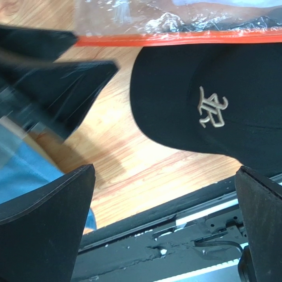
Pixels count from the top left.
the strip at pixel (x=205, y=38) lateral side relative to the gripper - right
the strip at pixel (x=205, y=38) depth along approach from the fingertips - 15.0 cm
